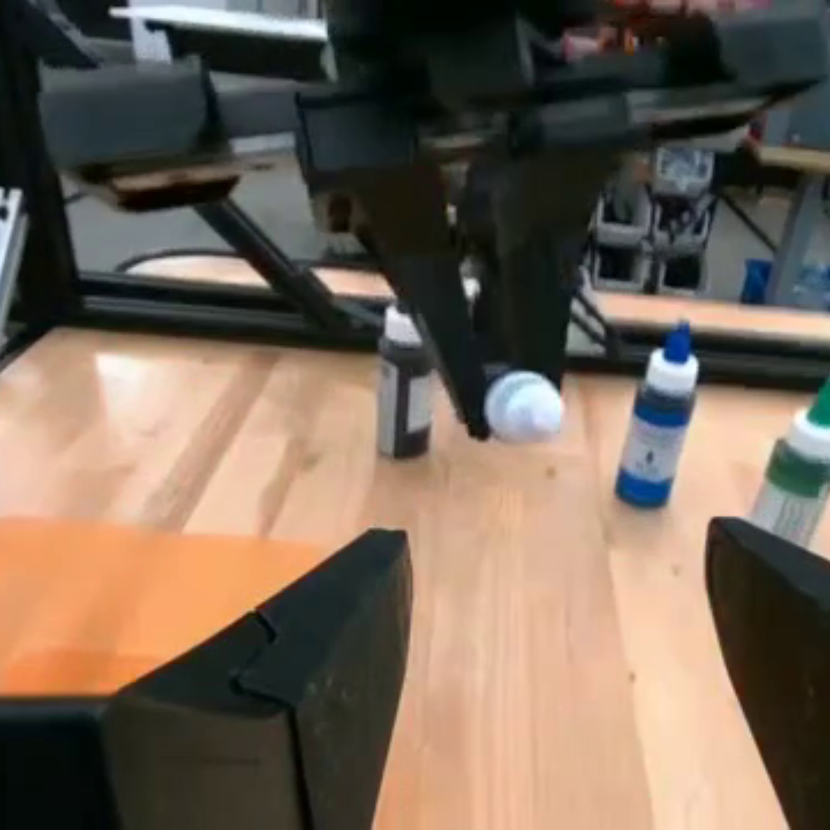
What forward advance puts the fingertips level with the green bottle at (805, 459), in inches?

9.5in

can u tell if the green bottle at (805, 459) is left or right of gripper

right

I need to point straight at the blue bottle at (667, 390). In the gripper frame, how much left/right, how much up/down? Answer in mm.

right: 86mm, down: 74mm

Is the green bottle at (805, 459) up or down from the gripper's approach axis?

down

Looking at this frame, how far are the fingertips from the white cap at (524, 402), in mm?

68mm

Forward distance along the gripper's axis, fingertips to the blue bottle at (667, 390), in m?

0.295m

